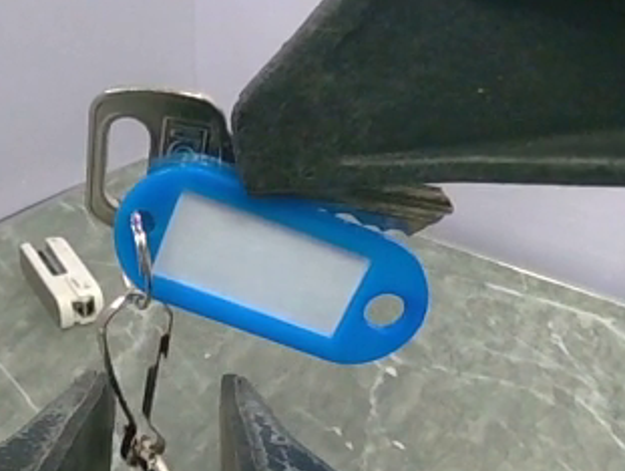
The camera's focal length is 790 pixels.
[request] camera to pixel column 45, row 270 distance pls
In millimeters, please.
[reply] Around 601 mm
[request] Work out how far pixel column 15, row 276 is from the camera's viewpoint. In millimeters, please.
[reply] Around 639 mm
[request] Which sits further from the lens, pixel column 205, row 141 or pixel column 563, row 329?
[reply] Pixel column 563, row 329
